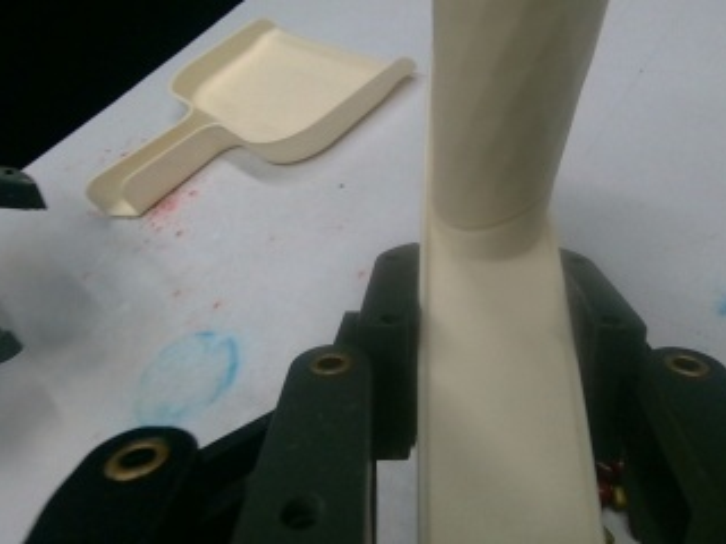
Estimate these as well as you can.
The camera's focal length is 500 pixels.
<question>What does the handle at (x=128, y=189) measure lengthwise? Answer in centimeters.</question>
<answer>8.5cm</answer>
